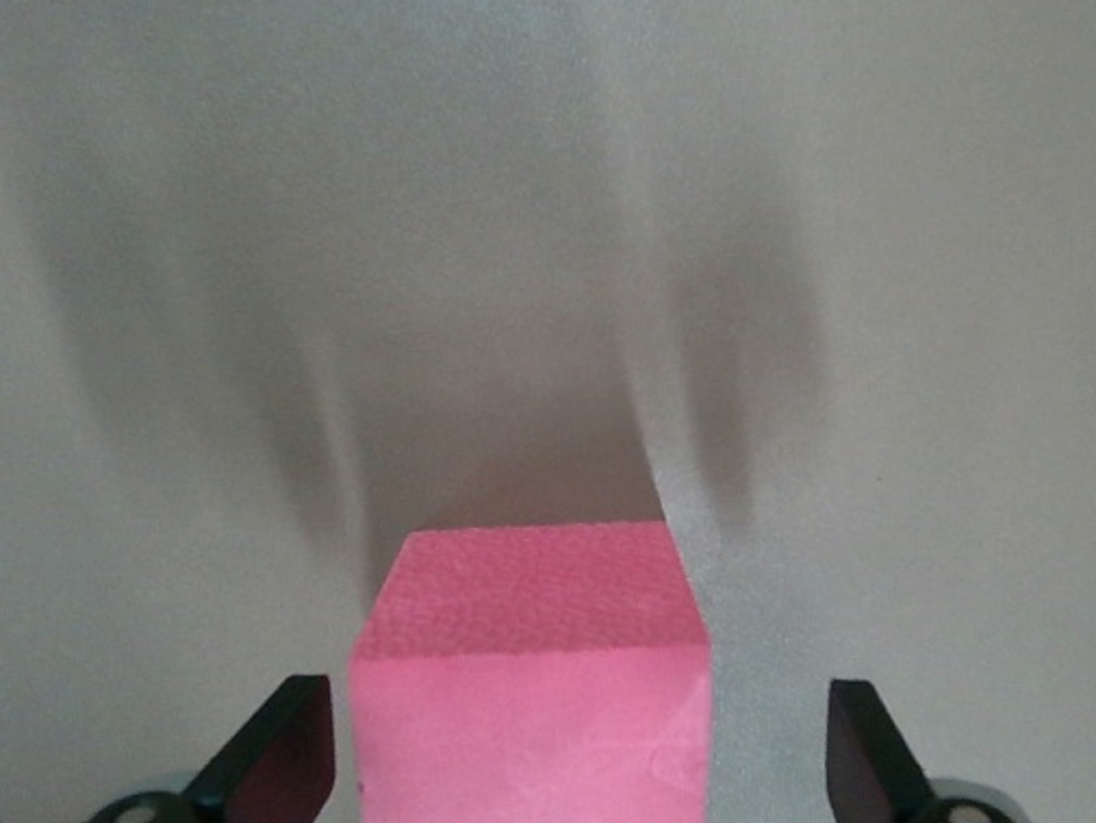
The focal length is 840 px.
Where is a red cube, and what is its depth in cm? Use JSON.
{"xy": [528, 717], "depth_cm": 13.2}
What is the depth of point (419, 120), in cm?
17.2
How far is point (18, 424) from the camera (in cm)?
17.8
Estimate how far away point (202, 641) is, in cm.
19.1
